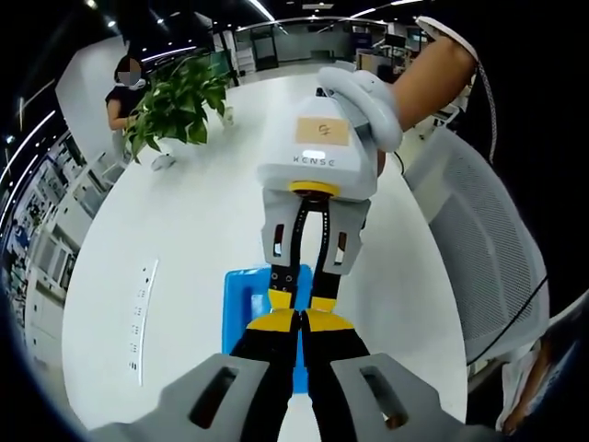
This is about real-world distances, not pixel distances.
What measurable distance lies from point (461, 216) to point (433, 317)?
0.661 feet

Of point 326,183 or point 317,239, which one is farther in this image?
point 317,239

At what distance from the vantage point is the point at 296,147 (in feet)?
0.271

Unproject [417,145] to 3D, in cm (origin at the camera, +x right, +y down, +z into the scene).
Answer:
(133.2, -85.6, 174.0)

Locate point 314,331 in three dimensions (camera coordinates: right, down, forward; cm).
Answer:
(0.8, 5.1, 7.9)

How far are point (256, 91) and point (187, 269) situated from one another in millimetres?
1211

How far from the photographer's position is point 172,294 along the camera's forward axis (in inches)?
11.58

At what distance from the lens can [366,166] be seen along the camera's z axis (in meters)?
0.082

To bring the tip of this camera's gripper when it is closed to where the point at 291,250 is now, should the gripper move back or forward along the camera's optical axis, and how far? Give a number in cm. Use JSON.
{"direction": "forward", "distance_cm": 3.9}

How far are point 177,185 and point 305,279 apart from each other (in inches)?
19.17

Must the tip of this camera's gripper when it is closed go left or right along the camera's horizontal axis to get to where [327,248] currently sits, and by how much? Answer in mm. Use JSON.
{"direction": "right", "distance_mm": 20}

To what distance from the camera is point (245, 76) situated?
4658mm

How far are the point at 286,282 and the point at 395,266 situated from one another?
215 mm

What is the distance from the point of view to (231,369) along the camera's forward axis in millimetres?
50

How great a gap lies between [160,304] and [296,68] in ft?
20.289

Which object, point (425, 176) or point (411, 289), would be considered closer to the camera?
point (411, 289)

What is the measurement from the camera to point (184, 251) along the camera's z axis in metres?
0.351

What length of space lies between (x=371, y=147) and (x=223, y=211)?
1.212ft

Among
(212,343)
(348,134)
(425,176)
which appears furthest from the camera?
(425,176)

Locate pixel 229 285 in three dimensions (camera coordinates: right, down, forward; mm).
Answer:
(-95, 89, 250)

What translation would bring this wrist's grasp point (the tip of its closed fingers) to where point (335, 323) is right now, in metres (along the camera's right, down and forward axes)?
(0.016, -0.007, -0.029)

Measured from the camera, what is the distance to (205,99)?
45.8cm

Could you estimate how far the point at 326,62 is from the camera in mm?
4700

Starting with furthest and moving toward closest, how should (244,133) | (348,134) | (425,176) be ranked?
1. (244,133)
2. (425,176)
3. (348,134)

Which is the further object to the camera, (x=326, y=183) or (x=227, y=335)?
(x=227, y=335)

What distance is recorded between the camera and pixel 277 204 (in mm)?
153

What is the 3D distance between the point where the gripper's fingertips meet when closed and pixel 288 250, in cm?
5.4
